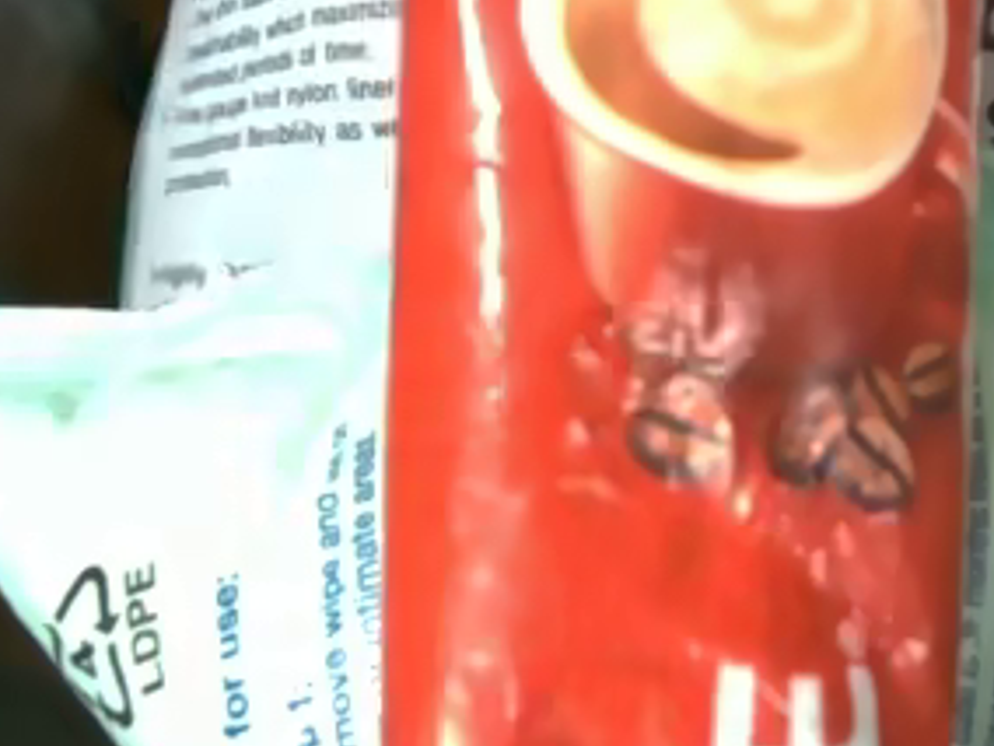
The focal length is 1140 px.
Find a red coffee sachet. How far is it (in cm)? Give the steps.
Pixel: (687, 169)
Endpoints: (390, 472), (961, 492)
Size in the image = √((961 − 390)² + (492 − 472)²) = 571 px
Physical size ≈ 3.2 cm
Distance = focal length × physical size ÷ size in the image = 1140 × 3.2 ÷ 571 = 6.4 cm
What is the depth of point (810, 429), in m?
0.064
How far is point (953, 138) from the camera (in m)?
0.067
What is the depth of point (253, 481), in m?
0.072
